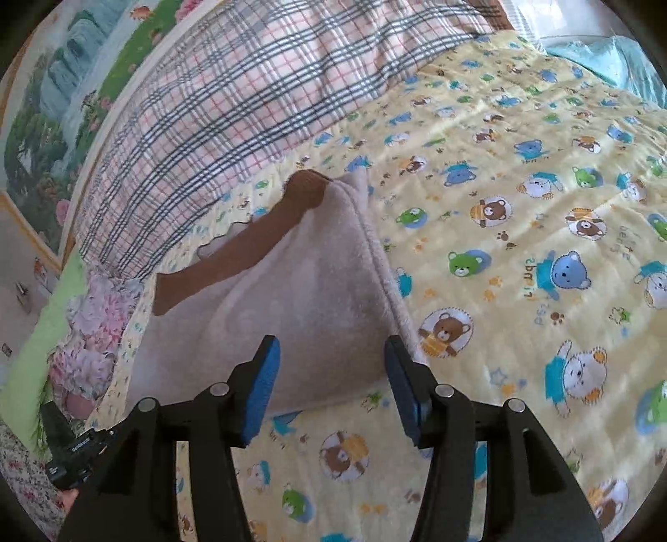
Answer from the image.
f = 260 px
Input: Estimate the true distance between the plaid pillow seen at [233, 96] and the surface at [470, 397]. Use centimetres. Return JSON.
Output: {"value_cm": 53.3}
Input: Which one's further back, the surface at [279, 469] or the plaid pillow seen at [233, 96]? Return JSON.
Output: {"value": "plaid pillow seen at [233, 96]"}
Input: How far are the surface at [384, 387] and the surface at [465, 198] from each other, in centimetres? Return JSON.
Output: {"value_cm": 15.4}
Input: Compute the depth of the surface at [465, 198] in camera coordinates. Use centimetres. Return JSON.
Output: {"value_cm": 17.9}
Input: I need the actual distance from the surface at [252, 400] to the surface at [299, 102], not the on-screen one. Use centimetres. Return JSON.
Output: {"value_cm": 49.1}
